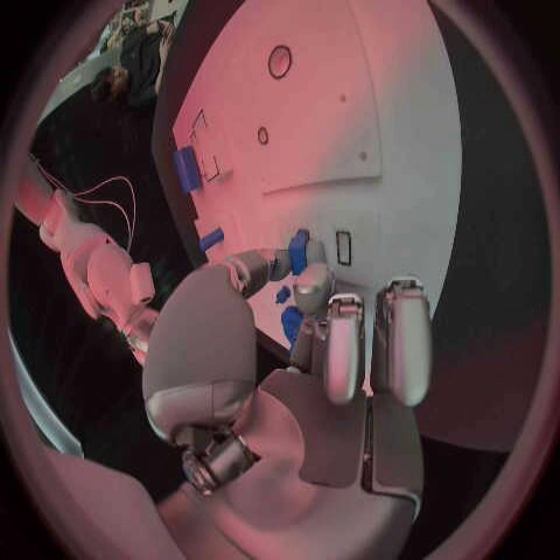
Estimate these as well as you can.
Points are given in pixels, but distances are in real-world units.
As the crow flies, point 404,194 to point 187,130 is 295 mm.
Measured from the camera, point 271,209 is 153 mm away.
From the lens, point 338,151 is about 87 mm away.
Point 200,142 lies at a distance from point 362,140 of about 191 mm.
